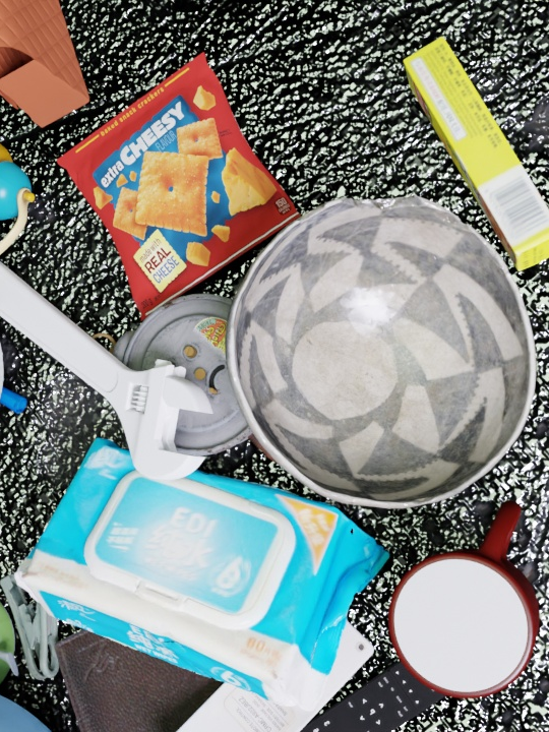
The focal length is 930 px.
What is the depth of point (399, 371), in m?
0.511
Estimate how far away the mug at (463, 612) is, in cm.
51.4
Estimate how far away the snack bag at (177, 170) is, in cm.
64.8
